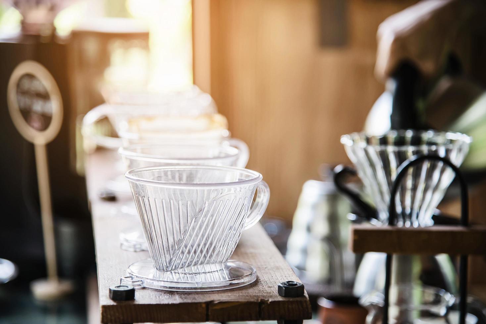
| point-to-point distance the clear plastic coffee dripper seen at <195, 225>–the coffee dripper base seen at <192, 276> | 4.2 cm |
| the white plastic rim seen at <223, 169> actual length | 11.1 cm |
| the clear plastic coffee dripper seen at <195, 225> grip opening | 11.6 cm |
